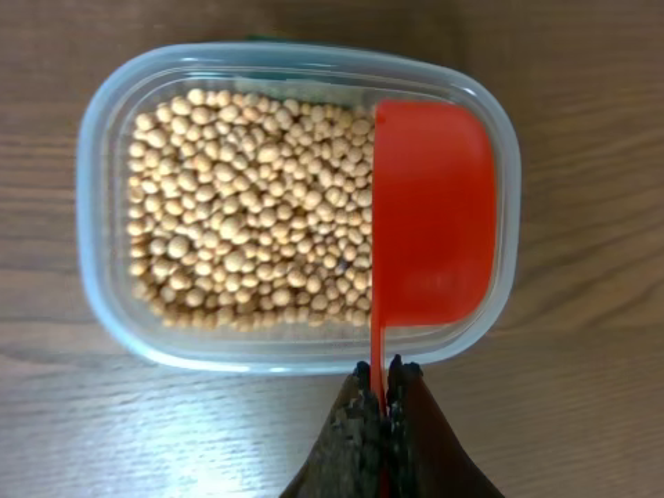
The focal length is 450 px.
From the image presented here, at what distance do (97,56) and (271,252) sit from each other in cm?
12.6

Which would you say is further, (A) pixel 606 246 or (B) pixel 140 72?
(A) pixel 606 246

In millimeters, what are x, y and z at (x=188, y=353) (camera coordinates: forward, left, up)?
(166, 51, -37)

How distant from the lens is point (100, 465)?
0.239 m

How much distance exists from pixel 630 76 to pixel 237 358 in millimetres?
265

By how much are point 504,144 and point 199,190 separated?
0.119 m

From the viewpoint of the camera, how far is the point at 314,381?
247mm

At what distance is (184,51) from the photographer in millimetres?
152

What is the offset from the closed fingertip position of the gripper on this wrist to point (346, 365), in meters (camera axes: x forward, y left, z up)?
(0.077, 0.002, -0.010)

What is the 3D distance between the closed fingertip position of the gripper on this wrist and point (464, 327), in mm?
96

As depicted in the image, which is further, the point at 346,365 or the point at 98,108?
the point at 346,365

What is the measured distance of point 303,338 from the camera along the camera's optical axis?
0.182 meters

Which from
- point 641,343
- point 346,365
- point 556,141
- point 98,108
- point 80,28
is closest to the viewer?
point 98,108

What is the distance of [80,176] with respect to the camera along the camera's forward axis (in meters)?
0.152

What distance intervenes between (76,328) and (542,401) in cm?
26.2

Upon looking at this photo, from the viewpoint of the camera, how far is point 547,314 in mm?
260

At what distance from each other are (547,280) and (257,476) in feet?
0.653

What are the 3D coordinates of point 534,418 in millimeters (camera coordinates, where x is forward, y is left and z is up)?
(266, -125, -104)

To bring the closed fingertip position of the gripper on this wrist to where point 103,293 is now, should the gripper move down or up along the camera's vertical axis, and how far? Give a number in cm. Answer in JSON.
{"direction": "up", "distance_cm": 1.9}

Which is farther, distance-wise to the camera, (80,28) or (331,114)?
(80,28)

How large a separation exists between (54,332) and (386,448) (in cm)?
21.5

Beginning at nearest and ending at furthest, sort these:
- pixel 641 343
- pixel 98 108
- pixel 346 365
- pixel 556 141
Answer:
pixel 98 108
pixel 346 365
pixel 556 141
pixel 641 343

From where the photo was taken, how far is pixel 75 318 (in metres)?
0.229

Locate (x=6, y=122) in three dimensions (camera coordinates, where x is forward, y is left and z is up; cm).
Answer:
(21.5, 14.6, 5.7)

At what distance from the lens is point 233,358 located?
166 mm

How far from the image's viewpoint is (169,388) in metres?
0.238

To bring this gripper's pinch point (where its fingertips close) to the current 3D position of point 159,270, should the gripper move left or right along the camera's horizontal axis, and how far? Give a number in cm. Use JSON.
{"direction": "left", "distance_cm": 7.2}
